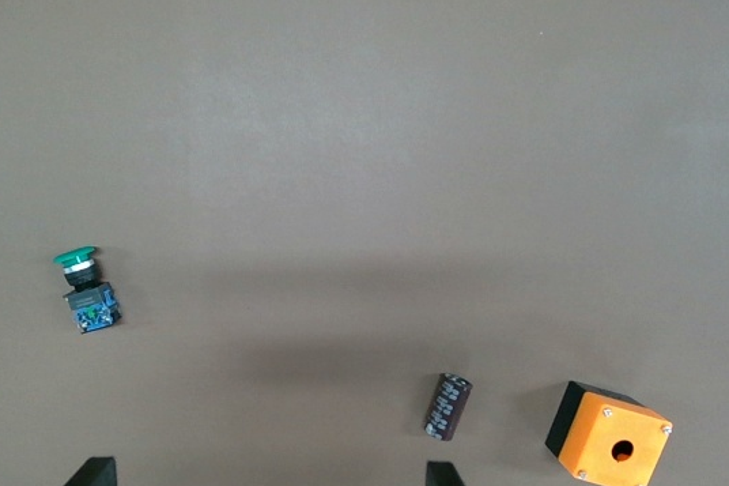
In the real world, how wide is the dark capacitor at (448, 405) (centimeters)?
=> 3.2
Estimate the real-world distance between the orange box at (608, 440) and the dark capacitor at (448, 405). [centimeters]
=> 14.9
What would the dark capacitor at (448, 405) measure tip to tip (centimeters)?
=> 6.5
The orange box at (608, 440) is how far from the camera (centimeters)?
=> 49.0
